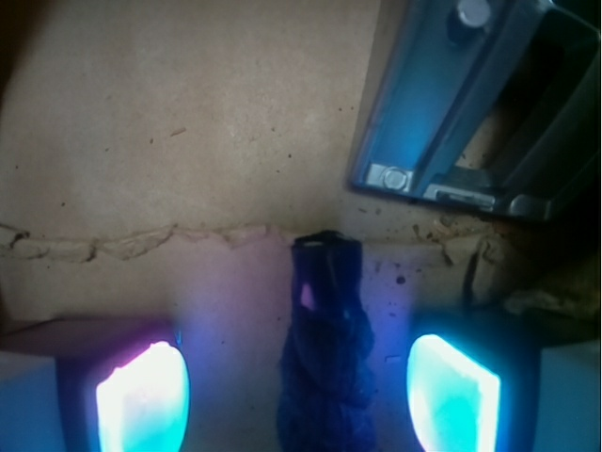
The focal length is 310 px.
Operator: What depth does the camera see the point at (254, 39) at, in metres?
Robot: approx. 0.072 m
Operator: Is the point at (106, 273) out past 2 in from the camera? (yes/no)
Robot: yes
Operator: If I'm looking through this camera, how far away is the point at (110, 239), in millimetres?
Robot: approx. 73 mm
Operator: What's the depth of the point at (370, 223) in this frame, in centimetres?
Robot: approx. 7.3 cm
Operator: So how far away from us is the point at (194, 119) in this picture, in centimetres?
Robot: approx. 7.3 cm
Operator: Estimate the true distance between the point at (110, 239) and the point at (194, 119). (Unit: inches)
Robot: approx. 1.4 in
